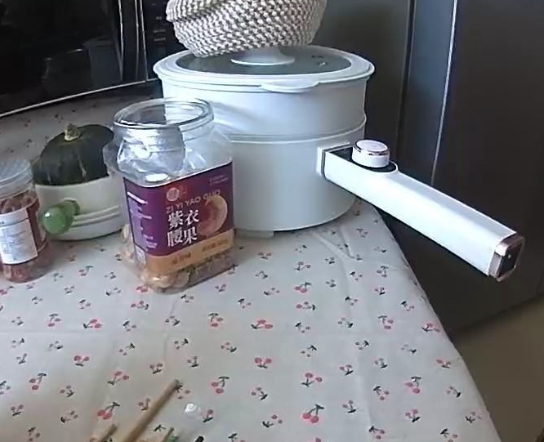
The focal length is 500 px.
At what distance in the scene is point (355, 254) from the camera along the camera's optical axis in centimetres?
52.8

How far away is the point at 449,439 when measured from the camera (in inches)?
12.35

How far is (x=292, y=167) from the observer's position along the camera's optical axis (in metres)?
0.501

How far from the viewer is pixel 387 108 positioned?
2.177 feet

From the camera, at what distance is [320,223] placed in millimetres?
553

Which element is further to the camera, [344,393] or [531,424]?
[531,424]

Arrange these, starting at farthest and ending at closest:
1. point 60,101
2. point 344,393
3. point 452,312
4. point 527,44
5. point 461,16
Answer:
point 452,312 > point 60,101 > point 527,44 > point 461,16 > point 344,393

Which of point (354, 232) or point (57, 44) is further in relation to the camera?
point (57, 44)

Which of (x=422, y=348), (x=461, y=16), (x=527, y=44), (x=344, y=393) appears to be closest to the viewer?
(x=344, y=393)

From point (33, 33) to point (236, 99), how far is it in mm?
348

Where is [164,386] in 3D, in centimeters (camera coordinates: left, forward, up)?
(8.2, 36.0, -12.3)

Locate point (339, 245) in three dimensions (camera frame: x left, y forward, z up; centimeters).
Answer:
(-7.2, 54.1, -2.5)

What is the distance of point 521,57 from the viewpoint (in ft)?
1.996

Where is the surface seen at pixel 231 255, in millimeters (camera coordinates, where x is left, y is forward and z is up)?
(40, 496, -34)

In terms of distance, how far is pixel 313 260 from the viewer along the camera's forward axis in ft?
1.689

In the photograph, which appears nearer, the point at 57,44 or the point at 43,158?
the point at 43,158

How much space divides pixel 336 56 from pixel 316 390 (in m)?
0.390

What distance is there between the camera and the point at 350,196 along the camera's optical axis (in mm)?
571

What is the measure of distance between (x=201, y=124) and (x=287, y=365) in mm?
211

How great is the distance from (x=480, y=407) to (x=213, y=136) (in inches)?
12.25

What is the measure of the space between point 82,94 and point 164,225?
1.198 feet

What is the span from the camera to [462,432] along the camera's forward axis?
319 mm

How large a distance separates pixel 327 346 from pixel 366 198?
0.147 metres
